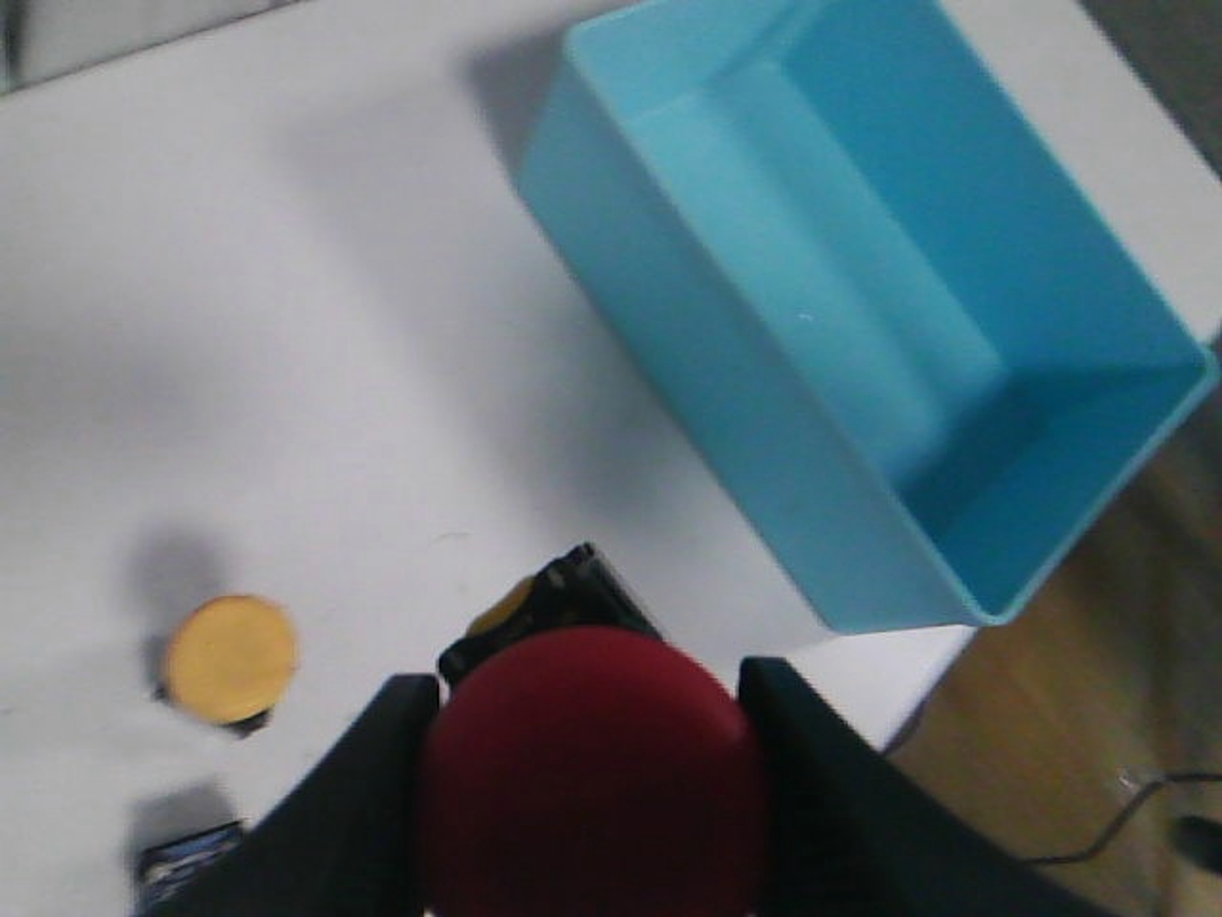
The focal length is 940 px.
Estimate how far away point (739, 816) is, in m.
0.095
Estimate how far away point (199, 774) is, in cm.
34.5
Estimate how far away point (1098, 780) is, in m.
1.493
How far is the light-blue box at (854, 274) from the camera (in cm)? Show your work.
Real size ≈ 25.1 cm
Opposite edges: (676, 414), (1036, 133)
Size in pixels = √((1036 − 676)² + (414 − 133)²) = 457 px
Distance = focal length × real size ÷ size in pixels = 940 × 25.1 ÷ 457 = 51.6 cm
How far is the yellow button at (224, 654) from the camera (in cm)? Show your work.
Real size ≈ 3.6 cm
Opposite edges: (178, 631), (286, 685)
Size in pixels = √((286 − 178)² + (685 − 631)²) = 121 px
Distance = focal length × real size ÷ size in pixels = 940 × 3.6 ÷ 121 = 28.0 cm
